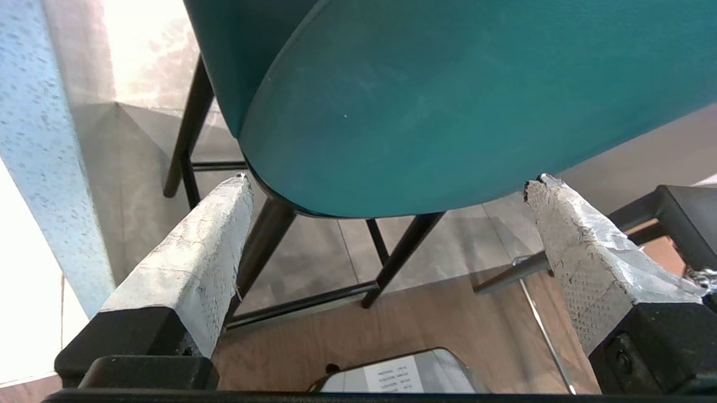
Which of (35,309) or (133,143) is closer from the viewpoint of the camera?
(35,309)

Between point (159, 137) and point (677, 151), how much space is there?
1.483 m

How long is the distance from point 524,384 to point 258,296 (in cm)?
79.7

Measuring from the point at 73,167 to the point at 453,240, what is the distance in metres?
1.095

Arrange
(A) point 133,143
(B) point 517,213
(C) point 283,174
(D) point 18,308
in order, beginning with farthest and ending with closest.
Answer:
(B) point 517,213
(A) point 133,143
(D) point 18,308
(C) point 283,174

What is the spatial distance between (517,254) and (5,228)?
139.4cm

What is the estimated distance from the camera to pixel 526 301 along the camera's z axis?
1209 millimetres

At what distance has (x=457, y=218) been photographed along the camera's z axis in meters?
1.259

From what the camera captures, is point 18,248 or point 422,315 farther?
point 422,315

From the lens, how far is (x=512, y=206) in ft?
4.727

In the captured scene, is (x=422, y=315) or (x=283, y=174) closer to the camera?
(x=283, y=174)

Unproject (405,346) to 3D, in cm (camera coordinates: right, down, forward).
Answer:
(11.9, 35.8, 92.3)

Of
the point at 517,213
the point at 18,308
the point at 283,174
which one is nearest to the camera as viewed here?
the point at 283,174

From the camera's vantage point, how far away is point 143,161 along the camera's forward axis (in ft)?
2.804

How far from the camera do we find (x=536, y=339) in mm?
1143

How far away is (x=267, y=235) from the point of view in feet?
1.352

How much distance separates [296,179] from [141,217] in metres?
0.657

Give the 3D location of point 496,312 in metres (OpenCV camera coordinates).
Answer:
(0.427, 0.331, 1.124)

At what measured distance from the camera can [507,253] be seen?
1.290m

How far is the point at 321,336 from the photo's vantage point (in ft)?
2.746

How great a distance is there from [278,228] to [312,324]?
0.507m

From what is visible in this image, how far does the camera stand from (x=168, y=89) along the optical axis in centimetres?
99.7

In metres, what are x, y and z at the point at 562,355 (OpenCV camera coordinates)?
(0.654, 0.481, 1.161)
